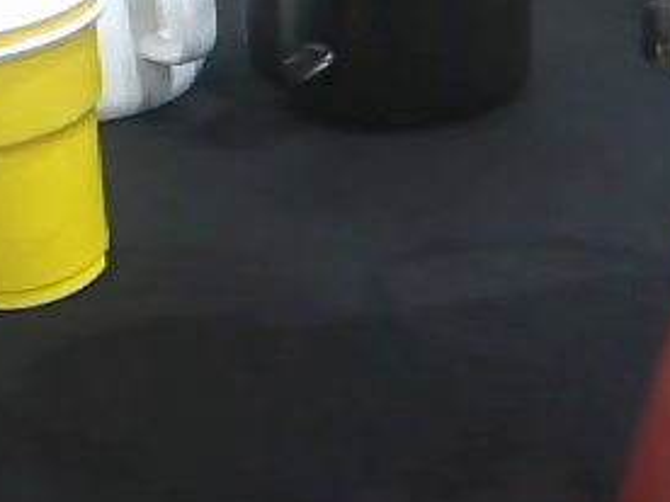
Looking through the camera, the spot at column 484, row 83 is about 410 millimeters away.
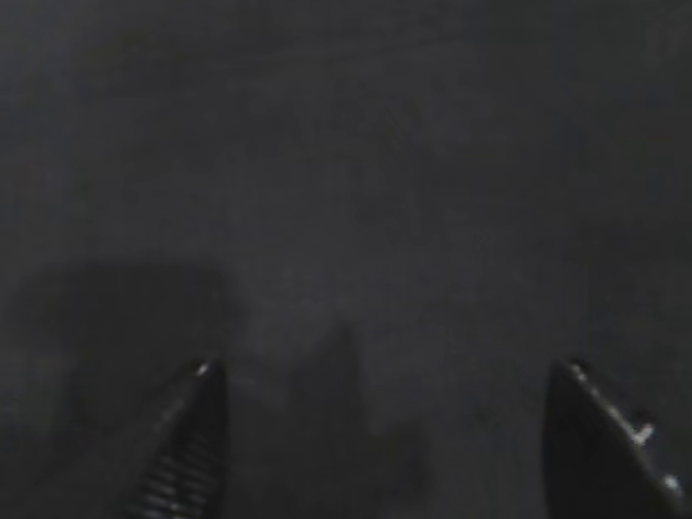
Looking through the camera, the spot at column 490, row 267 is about 275 millimeters away.
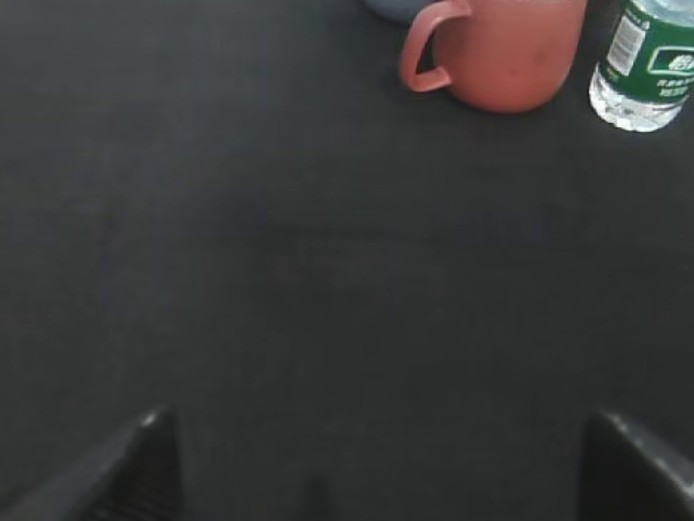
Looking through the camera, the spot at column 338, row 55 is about 495 millimeters away.
